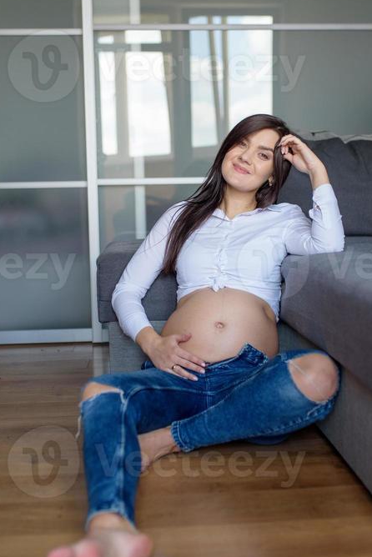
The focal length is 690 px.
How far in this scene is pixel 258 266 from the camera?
5.97ft

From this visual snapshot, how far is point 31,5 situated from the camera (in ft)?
10.5

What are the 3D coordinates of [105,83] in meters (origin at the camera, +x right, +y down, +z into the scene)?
(-0.38, -0.92, 3.25)

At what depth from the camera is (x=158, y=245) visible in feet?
6.29

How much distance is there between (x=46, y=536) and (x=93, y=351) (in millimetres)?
1779

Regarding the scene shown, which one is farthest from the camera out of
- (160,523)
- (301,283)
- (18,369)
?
(18,369)

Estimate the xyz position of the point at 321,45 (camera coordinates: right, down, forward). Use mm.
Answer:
(646, -1111, 3249)

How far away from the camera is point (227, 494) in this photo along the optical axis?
4.85ft

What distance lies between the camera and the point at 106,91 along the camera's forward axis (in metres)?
3.25

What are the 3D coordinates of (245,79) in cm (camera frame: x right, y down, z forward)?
(28, -94, 324)

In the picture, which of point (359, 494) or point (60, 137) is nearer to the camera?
point (359, 494)

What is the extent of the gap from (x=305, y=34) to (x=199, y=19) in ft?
1.66

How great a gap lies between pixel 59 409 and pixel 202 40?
1919mm

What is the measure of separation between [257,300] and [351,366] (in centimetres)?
46

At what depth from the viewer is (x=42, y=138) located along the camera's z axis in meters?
3.25

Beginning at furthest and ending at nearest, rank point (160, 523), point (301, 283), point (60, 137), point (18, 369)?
point (60, 137)
point (18, 369)
point (301, 283)
point (160, 523)

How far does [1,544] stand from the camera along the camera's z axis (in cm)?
130

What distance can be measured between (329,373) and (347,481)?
25cm

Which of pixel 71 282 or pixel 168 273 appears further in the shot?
pixel 71 282

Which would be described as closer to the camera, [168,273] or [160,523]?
[160,523]

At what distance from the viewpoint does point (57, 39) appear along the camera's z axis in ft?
10.5

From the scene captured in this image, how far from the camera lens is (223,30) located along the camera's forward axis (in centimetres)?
321

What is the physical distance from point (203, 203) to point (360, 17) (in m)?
1.86
